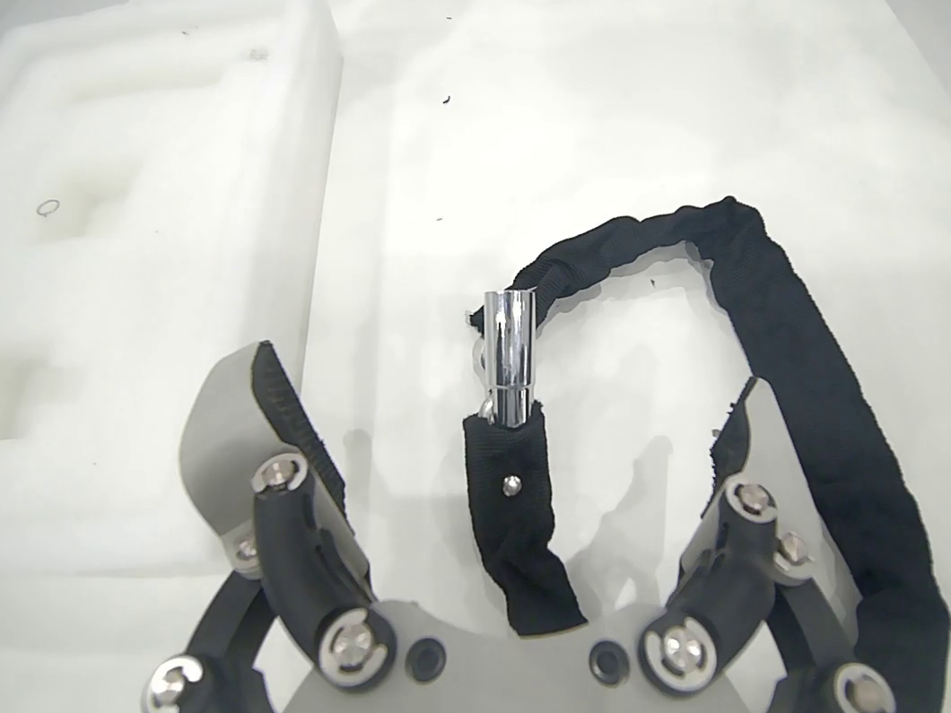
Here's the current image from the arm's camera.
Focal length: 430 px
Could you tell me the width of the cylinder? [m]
0.017 m.

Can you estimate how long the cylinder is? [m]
0.047 m.

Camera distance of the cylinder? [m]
0.150 m.

